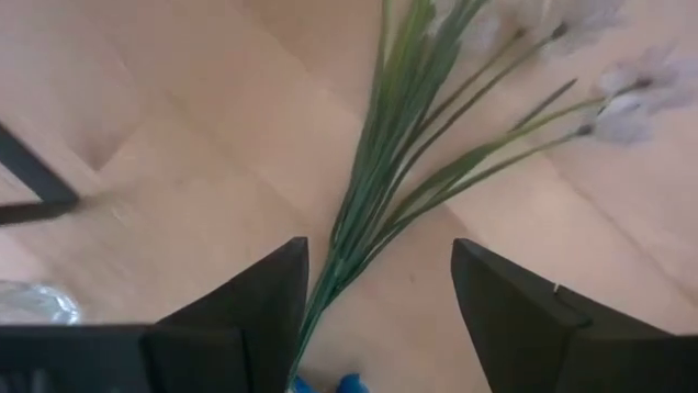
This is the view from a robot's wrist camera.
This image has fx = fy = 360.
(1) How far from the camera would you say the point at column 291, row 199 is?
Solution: 6.0 inches
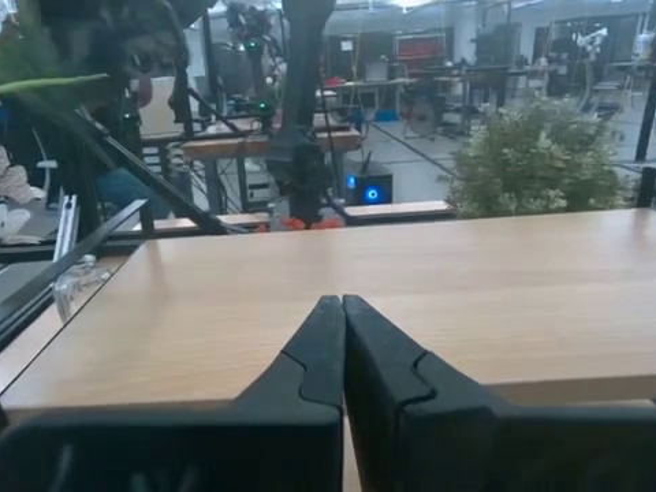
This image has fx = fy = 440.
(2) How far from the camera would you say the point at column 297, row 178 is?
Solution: 27.2 inches
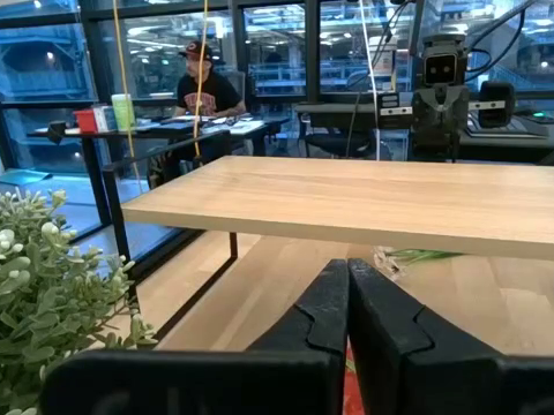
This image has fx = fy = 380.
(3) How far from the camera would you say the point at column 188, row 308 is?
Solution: 17.0 inches
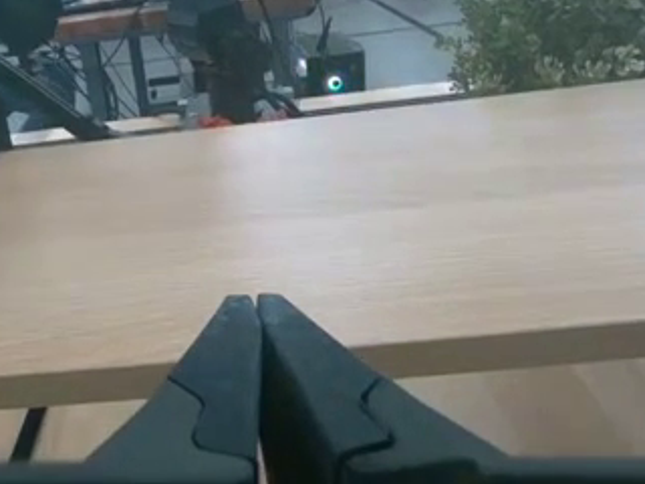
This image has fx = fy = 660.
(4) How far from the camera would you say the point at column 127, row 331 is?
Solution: 6.9 inches
